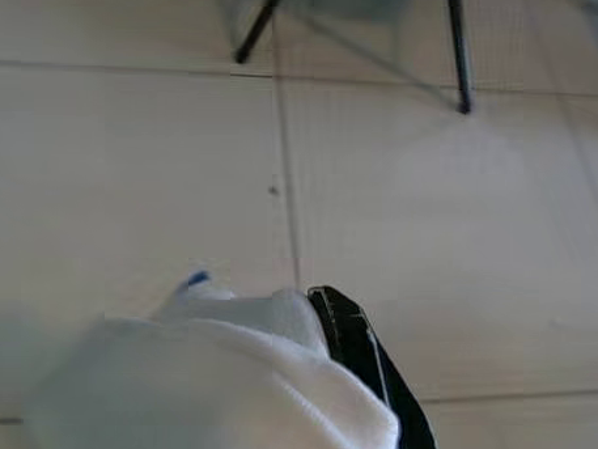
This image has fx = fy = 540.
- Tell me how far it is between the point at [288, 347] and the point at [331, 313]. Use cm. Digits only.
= 1.5
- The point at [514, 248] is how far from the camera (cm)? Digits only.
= 90.5
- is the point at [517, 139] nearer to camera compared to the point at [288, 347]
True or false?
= false
